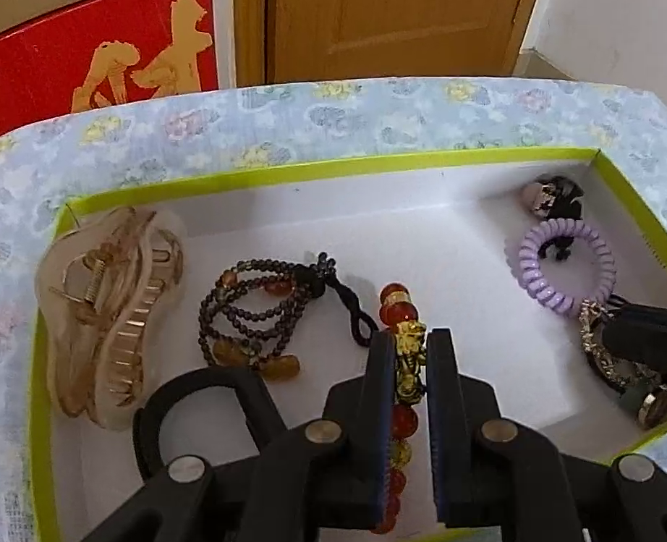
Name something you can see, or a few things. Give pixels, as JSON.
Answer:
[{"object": "thin gold chain", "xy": [596, 339]}, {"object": "dark bead strand", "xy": [249, 317]}, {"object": "black hair band", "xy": [198, 404]}]

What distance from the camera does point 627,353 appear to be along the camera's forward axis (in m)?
0.155

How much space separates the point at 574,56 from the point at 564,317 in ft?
4.396

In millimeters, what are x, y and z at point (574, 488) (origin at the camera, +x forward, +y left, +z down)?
(66, -42, 42)

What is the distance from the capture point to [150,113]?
26.0 centimetres

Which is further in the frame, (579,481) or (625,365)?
(625,365)

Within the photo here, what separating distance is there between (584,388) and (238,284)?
152mm

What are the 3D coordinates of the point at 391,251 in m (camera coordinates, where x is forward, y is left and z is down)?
(0.204, -0.027, -0.009)

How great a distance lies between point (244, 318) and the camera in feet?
0.560

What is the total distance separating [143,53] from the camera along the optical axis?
0.565 meters

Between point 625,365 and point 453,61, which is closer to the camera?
point 625,365

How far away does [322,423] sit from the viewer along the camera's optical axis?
0.085 meters

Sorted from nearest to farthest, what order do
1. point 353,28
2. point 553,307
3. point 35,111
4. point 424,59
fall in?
point 553,307, point 35,111, point 353,28, point 424,59

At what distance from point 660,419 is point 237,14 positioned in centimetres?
88.4

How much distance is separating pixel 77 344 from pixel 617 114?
39.8 cm

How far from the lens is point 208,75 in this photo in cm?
66.6

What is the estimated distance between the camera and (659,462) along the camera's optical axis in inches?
5.58

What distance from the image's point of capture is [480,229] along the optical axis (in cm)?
21.4
